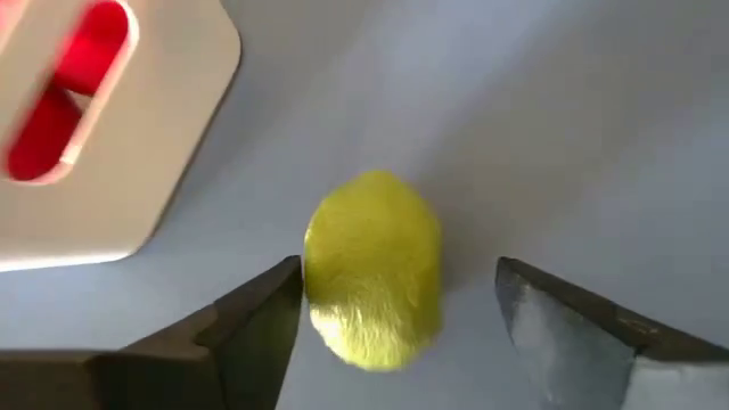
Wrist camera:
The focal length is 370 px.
I want to know how far the point at column 328, row 215 is from the camera. I need it in m. Just the number.
0.101
how about the point at column 125, row 68, is it farther than 0.07m from the camera
yes
What's the spatial distance between the point at column 125, row 68 and the point at column 328, row 215 in m? Just the number.
0.080
Distance between the point at column 597, row 29 and the point at column 242, row 113 please
I need it in m. Just the number.
0.143
Camera-to-point at column 434, row 154 range in m? Just the number.
0.138
How much is the distance from the point at column 434, row 154 to the point at column 638, row 223 in m? Just the number.
0.071
Compare the point at column 242, row 113 with the point at column 638, row 223: which one is closer to the camera?
point at column 638, row 223
I need to know: is the point at column 648, row 58 over 0.19m from the camera?
no
